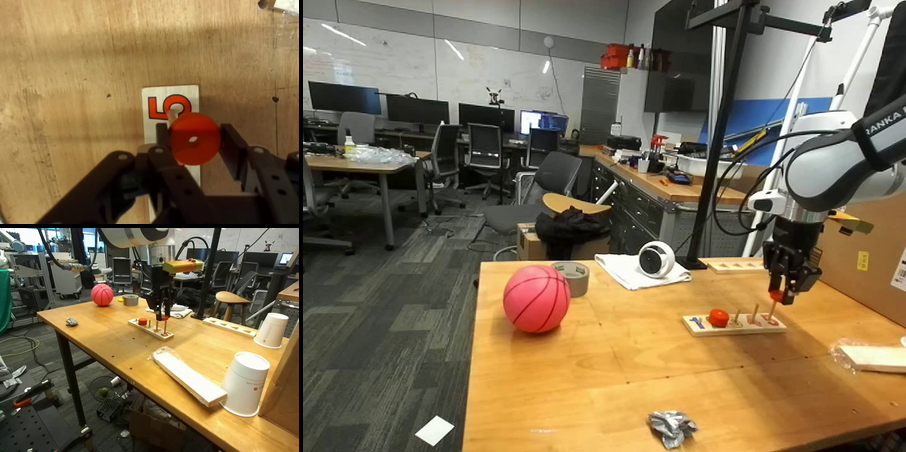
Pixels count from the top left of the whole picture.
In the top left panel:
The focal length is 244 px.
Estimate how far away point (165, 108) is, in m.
0.239
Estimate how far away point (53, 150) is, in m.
0.257
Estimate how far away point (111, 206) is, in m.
0.106
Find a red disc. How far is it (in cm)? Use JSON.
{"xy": [203, 145], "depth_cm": 15.9}
